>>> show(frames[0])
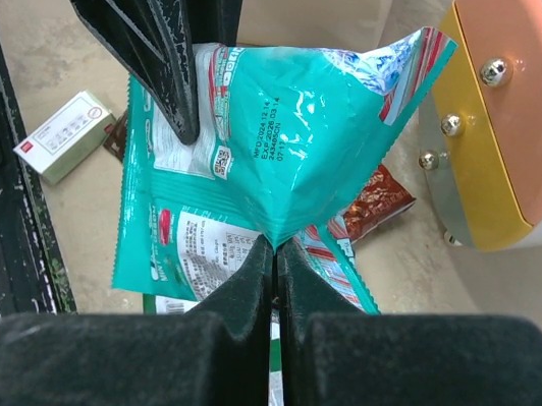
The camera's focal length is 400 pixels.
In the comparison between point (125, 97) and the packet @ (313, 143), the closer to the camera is the packet @ (313, 143).
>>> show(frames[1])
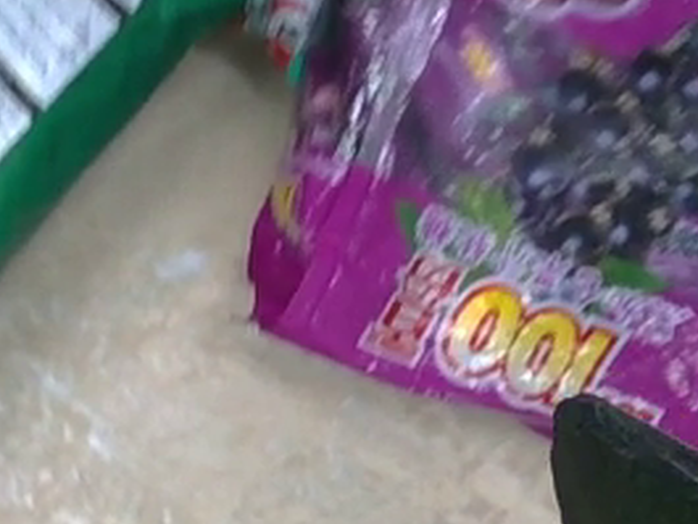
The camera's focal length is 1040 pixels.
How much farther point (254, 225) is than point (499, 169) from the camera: 4.1 cm.
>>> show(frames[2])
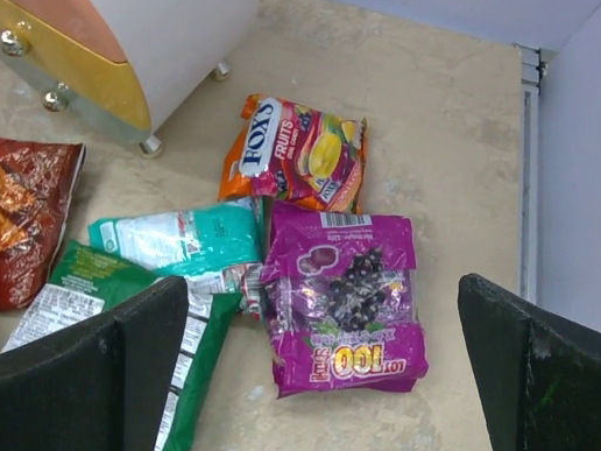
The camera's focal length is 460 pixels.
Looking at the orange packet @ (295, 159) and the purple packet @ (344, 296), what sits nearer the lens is the purple packet.
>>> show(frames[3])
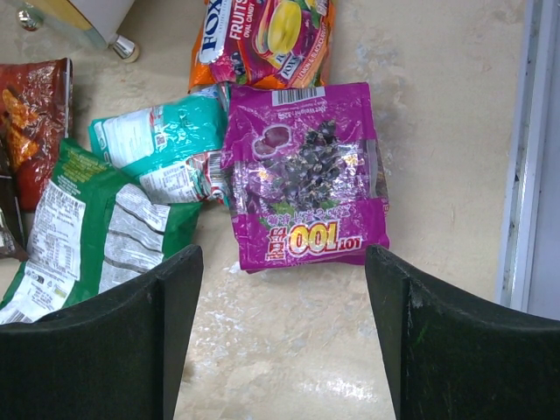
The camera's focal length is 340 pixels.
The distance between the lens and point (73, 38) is 36.0 cm.
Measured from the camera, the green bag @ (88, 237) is 33.8 cm away.
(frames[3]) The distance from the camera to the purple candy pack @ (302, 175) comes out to 29.9 cm.
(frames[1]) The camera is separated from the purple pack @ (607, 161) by 26.9 cm.
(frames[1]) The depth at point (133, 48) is 23.8 cm.
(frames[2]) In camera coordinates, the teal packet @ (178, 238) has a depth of 43.3 cm.
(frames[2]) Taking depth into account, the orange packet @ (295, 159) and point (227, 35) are 13.2 cm apart.
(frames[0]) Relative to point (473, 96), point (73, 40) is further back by 26.3 cm.
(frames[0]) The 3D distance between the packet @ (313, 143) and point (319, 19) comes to 43.9 cm.
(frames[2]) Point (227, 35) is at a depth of 43.2 cm.
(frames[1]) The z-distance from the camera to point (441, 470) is 33.2 cm.
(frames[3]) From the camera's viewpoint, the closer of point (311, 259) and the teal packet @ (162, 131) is point (311, 259).
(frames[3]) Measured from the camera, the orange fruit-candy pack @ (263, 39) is 33.8 cm away.
